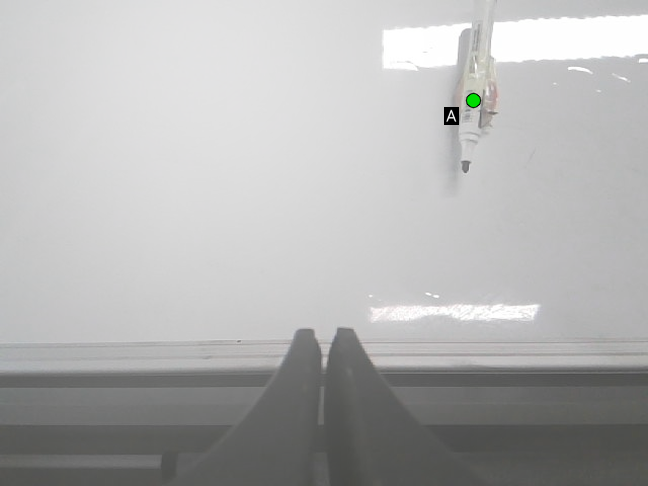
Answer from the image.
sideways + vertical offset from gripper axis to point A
0.105 m right and 0.030 m up, then it's aligned.

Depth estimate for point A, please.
It's roughly 0.340 m from the lens.

